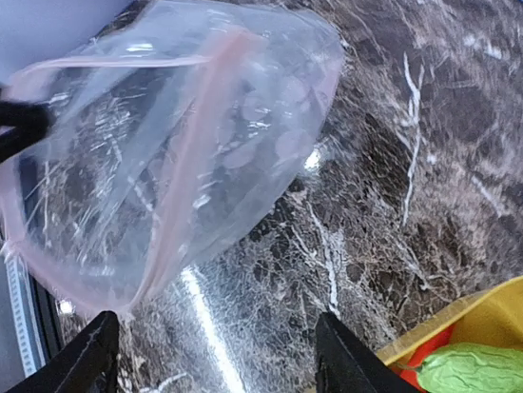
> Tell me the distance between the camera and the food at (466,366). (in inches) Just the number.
5.1
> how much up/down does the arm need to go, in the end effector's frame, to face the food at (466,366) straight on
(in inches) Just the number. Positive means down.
3.1
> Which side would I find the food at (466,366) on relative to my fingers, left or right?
right
